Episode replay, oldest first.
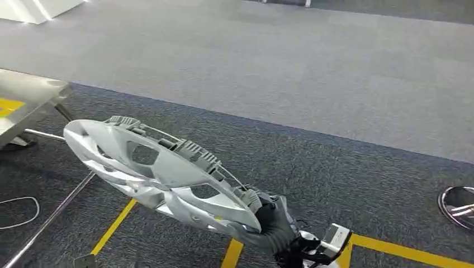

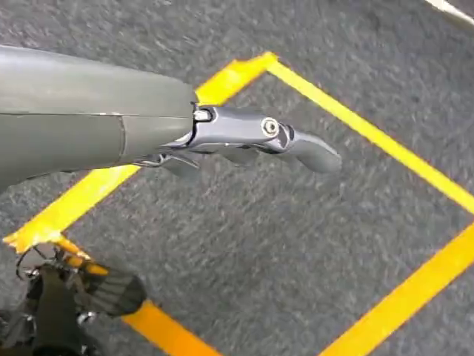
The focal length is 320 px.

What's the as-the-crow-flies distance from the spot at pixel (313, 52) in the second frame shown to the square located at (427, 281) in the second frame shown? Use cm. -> 37.1 centimetres
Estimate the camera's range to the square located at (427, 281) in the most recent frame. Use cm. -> 42.9 centimetres
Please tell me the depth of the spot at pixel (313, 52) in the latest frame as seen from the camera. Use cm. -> 49.2 centimetres
